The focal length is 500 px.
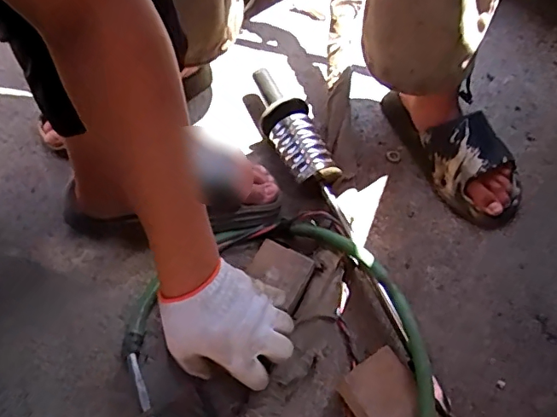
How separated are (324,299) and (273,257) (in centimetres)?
7.9

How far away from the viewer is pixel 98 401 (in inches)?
21.21

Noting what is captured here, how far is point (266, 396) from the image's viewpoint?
519mm

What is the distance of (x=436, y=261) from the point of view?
2.147 ft

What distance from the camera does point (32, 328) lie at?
1.897 feet

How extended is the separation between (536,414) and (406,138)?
0.410 metres

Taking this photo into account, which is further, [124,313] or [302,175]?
[302,175]

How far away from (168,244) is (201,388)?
20.4 cm

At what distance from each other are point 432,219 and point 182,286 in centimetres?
38.5

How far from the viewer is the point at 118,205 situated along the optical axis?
62.8 centimetres

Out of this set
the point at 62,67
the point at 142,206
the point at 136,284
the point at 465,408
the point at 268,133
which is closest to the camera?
the point at 62,67

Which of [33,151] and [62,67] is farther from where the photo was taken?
[33,151]

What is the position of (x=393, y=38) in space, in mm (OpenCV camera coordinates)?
(134, -197, 587)

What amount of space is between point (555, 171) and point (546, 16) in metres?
0.340

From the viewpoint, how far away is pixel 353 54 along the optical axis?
2.641 feet

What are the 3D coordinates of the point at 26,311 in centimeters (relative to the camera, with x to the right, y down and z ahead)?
(-29.1, 12.0, 58.8)

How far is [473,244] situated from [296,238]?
243 mm

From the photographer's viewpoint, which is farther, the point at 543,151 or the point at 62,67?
the point at 543,151

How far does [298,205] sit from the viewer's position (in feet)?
2.311

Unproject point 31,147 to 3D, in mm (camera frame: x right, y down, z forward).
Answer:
(-350, -86, 729)

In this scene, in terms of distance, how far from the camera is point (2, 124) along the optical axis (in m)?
0.756

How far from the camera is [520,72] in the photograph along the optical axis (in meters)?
0.842

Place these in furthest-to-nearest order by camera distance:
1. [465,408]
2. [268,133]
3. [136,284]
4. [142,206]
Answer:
[268,133] > [136,284] > [465,408] > [142,206]
